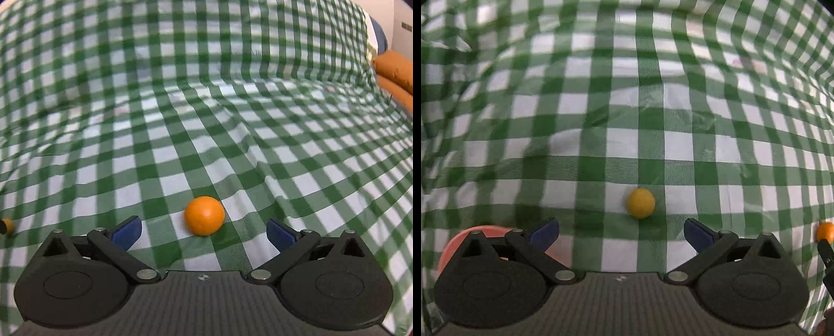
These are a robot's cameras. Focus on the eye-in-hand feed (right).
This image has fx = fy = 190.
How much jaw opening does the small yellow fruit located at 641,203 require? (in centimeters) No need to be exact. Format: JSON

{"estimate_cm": 3}

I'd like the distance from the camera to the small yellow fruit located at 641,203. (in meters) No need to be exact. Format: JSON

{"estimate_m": 0.17}

